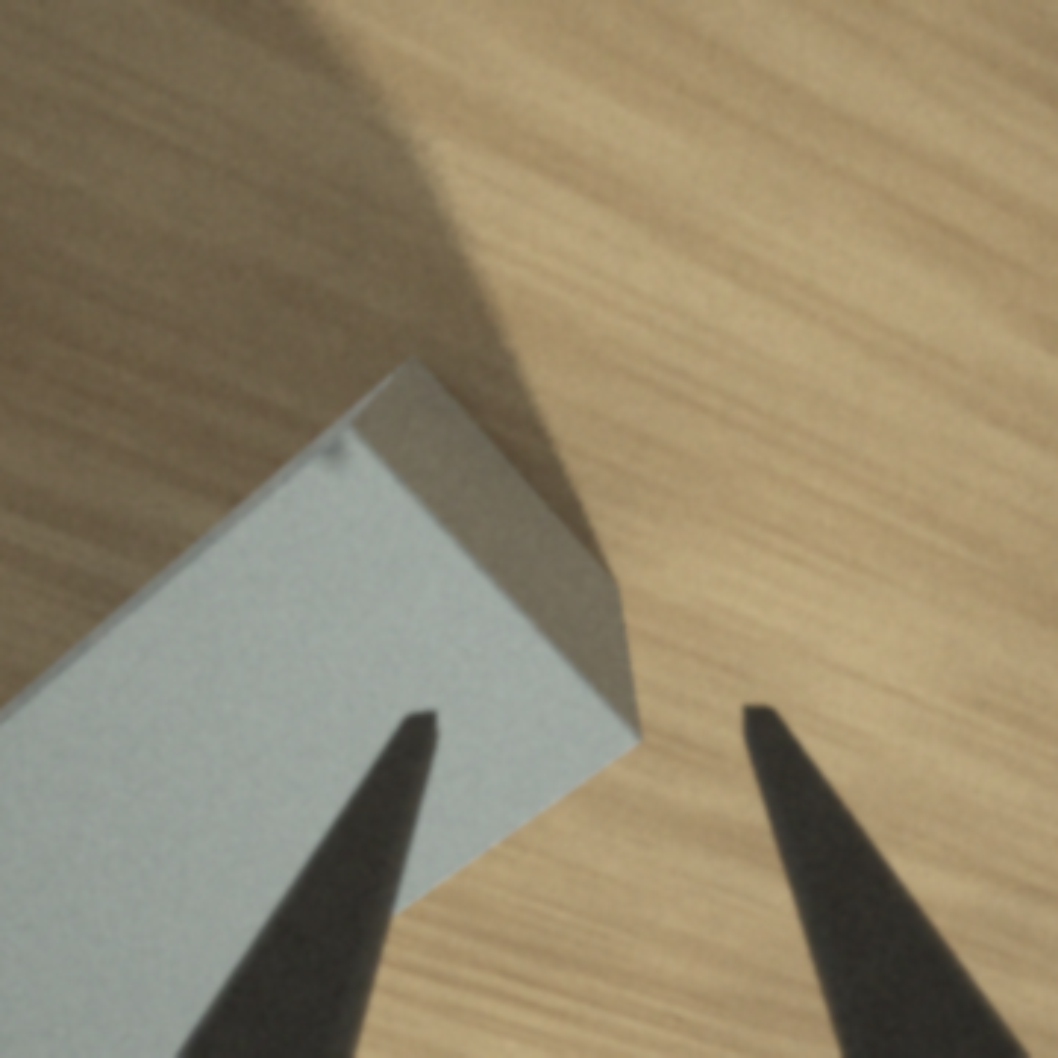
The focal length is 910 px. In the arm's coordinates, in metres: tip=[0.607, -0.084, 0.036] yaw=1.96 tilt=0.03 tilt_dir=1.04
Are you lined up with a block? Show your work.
Block: pixel (245, 742)
Where the gripper would land: (578, 515)
Offset right in the image ≈ -0.044 m
Offset up in the image ≈ -0.011 m
Image right, in the arm's axes = (cos(yaw), sin(yaw)) = (cos(1.96), sin(1.96)) = (-0.379, 0.925)
Image up, in the arm's axes = (-sin(yaw), cos(yaw)) = (-0.925, -0.379)
Move = offset right · image right + offset up · image up = -0.044 · (-0.379, 0.925) + (-0.011) · (-0.925, -0.379) = (0.027, -0.037) m
Target = tip + move = (0.607, -0.084) + (0.027, -0.037) = (0.634, -0.121) m
Distance to move = √(0.027² + (-0.037)²) = 0.046 m
Lined up (within 0.02 m)? 0.046 ≥ 0.02, so no
